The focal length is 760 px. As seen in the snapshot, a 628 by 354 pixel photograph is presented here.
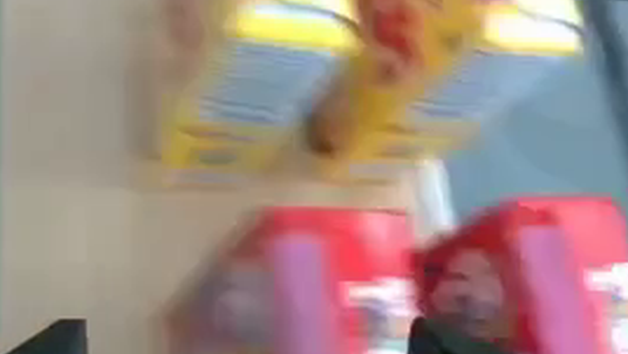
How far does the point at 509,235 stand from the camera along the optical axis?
0.714 feet

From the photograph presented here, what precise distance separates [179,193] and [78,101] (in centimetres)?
5.8

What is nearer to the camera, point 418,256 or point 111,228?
point 418,256

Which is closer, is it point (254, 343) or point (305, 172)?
point (254, 343)

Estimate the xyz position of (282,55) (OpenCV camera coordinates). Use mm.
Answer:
(-10, -35, 225)

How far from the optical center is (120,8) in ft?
1.116

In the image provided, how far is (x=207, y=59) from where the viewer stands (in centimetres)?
22.7

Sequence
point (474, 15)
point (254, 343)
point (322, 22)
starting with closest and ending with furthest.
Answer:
point (254, 343) < point (322, 22) < point (474, 15)

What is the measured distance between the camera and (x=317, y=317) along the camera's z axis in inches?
7.12

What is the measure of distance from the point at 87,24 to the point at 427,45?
0.152 metres

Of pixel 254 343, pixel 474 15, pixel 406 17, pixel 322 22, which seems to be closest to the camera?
pixel 254 343

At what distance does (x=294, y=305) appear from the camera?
7.15 inches

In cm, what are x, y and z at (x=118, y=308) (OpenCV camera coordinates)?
(-7.6, 5.1, 28.7)

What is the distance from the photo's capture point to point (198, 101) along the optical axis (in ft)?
0.808

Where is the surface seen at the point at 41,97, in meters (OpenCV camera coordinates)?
(-0.114, -0.034, 0.309)

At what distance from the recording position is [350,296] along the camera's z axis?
18.4cm

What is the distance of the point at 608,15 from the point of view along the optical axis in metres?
1.888

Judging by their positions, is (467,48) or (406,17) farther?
(406,17)

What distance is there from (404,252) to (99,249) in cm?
14.3

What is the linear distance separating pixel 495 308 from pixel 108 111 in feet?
0.589

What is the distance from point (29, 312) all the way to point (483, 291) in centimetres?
16.2

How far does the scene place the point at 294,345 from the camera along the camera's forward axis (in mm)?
178

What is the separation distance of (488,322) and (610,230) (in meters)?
0.041
